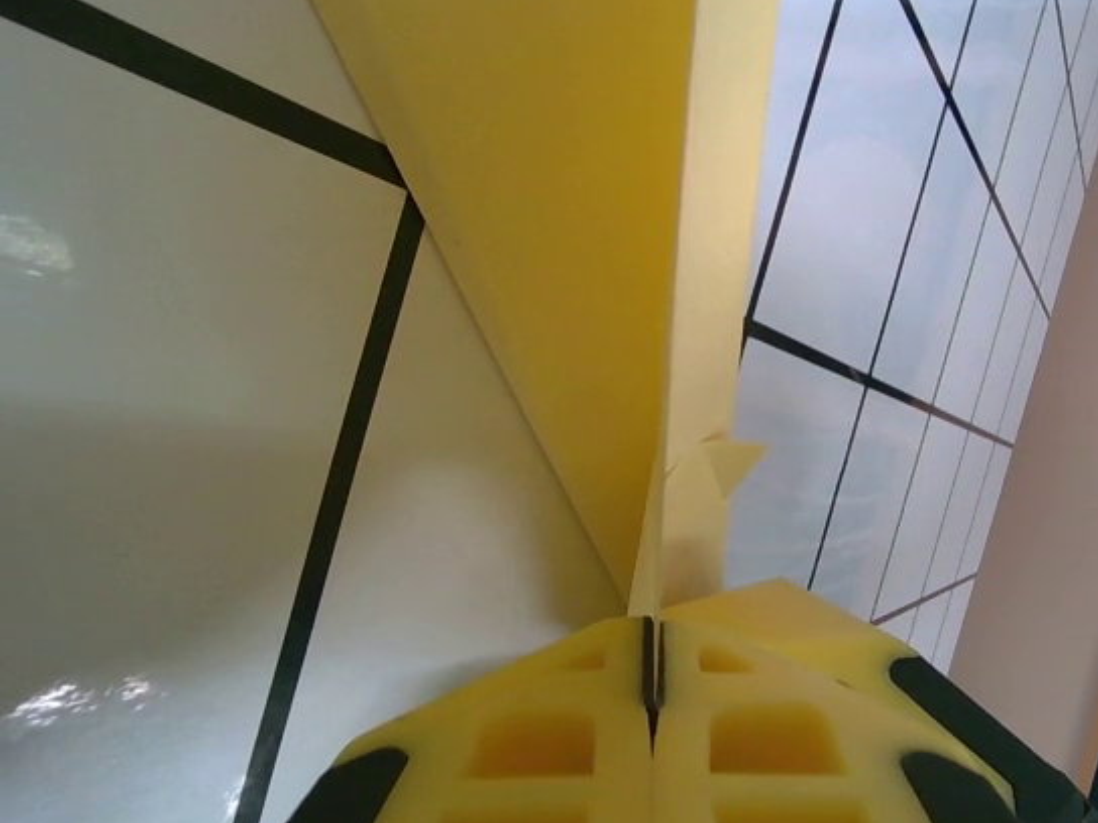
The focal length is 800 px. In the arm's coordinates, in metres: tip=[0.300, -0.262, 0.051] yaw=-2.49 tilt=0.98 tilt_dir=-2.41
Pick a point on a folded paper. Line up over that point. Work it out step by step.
Folded paper: at (566, 184)
Spot straight below the gripper: (415, 545)
Offset right in the picture ≈ 0.033 m
Offset up in the picture ≈ 0.047 m
Picture right, in the arm's axes = (cos(yaw), sin(yaw)) = (cos(-2.49), sin(-2.49)) = (-0.795, -0.606)
Picture up, in the arm's axes = (-sin(yaw), cos(yaw)) = (0.606, -0.795)
Move = offset right * picture right + offset up * picture up = 0.033 * (-0.795, -0.606) + 0.047 * (0.606, -0.795) = (0.002, -0.057) m
New position = tip + move = (0.300, -0.262) + (0.002, -0.057) = (0.302, -0.319) m
Length of the move = sqrt(0.002^2 + (-0.057)^2) = 0.057 m
Lined up before the move (within 0.02 m)? 0.057 >= 0.02, so no
